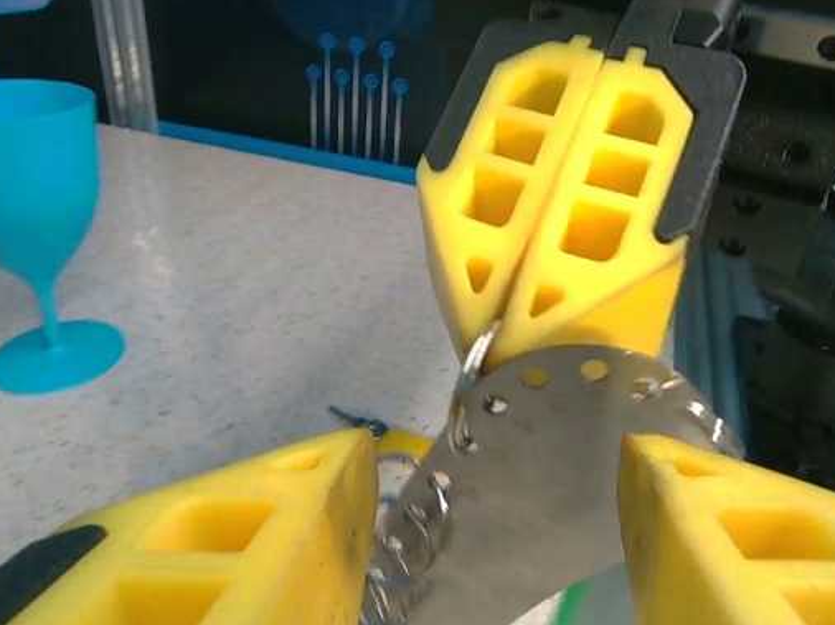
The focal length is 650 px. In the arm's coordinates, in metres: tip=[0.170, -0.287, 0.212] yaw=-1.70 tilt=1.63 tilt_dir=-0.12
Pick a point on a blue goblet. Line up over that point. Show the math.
Blue goblet: at (28, 132)
Going straight down, the gripper lands at: (477, 618)
Gap right in the picture: about -0.229 m
Gap up in the picture: about 0.228 m
Picture right, in the arm's axes = (cos(yaw), sin(yaw)) = (cos(-1.70), sin(-1.70)) = (-0.129, -0.992)
Picture up, in the arm's axes = (-sin(yaw), cos(yaw)) = (0.992, -0.129)
Move = gap right * picture right + gap up * picture up = -0.229 * (-0.129, -0.992) + 0.228 * (0.992, -0.129) = (0.256, 0.198) m
Target = tip + move = (0.170, -0.287) + (0.256, 0.198) = (0.426, -0.089) m
Distance to move = sqrt(0.256^2 + 0.198^2) = 0.324 m
Already lined up (within 0.02 m)? 0.324 >= 0.02, so no
